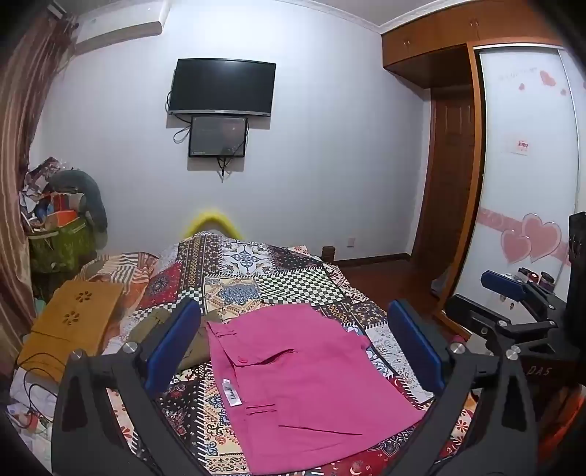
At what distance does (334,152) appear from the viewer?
1.762 m

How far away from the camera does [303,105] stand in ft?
5.057

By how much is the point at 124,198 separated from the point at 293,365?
1.641 m

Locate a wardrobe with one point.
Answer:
(524, 165)

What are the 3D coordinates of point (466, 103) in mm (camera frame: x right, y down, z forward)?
(1665, -1283, 1398)

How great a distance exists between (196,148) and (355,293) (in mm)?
1318

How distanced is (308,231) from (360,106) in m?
1.218

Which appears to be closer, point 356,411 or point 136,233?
point 356,411

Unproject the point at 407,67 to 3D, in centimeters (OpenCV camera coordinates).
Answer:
(105.5, -156.9, 145.2)

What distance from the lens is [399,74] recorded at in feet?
5.480

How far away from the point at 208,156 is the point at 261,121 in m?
0.464

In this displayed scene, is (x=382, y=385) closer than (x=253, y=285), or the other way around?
(x=382, y=385)

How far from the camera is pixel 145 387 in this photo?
5.0 cm

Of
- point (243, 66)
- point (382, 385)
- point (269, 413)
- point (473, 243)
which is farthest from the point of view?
point (243, 66)

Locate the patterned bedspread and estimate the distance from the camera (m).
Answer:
(278, 282), 0.766 m

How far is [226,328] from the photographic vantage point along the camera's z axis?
18.22 inches

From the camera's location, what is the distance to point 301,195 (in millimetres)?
1794

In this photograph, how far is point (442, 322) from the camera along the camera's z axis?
1278 mm

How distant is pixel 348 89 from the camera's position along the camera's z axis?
5.240 ft
